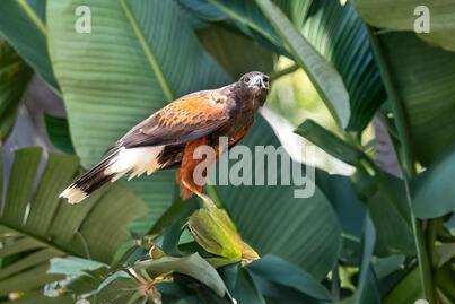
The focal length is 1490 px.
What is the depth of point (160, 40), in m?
3.922
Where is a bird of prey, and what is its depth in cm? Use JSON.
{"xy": [180, 137], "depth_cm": 275.4}
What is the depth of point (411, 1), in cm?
391.5
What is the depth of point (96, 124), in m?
3.722
